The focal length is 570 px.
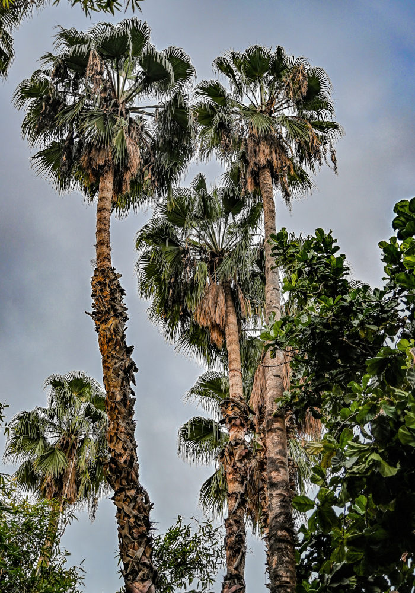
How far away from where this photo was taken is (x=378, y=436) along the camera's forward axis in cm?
342

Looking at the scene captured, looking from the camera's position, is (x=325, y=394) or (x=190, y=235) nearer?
(x=325, y=394)

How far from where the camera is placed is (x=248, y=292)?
1192 centimetres

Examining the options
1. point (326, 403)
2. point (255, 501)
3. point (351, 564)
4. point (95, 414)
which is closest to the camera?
point (351, 564)

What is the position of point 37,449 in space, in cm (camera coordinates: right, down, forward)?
(-376, 337, 1254)

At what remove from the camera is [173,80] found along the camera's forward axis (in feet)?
36.2

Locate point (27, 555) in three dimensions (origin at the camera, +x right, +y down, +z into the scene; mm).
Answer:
(-2457, 3534, 7754)

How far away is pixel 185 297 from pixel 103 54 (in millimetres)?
4974

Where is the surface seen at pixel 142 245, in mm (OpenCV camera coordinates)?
(-1442, -1139, 12609)

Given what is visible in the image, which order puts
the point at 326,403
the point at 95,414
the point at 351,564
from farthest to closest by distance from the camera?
the point at 95,414 → the point at 326,403 → the point at 351,564

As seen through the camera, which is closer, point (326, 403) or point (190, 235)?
point (326, 403)

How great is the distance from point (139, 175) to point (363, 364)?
7.39 meters

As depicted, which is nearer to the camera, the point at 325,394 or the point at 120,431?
the point at 325,394

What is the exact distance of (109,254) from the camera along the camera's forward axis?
8727 millimetres

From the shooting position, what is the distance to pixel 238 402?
9773mm

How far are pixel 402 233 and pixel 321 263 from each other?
42.6 inches

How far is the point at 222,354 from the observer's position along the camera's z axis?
12.5 meters

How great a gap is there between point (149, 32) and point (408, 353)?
30.3ft

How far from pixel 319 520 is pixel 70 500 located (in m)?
9.38

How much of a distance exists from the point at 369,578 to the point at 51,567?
5.25 m

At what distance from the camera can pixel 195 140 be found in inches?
456

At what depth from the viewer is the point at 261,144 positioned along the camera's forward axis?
10469 mm

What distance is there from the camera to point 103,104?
1052 cm
